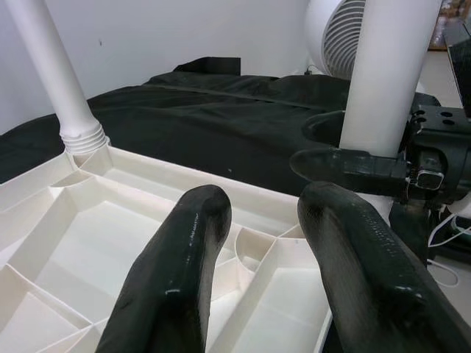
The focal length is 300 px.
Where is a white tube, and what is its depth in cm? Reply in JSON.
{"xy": [82, 134], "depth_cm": 34.1}
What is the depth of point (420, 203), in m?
0.187
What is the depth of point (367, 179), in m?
0.192
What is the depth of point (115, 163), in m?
0.371
